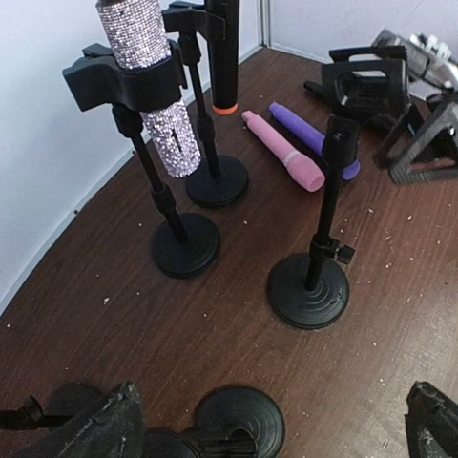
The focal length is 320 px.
Question: To push the microphone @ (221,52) away from the gripper, which side of it should your hand go on, left or right, as seen from the camera?
Answer: right

Question: Which gripper side, right or left, should face the microphone for a sideways push, as the camera sees it?
Answer: left

Question: Which side edge of the frame is the stand @ (308,288) farthest from: left or right?
Answer: left

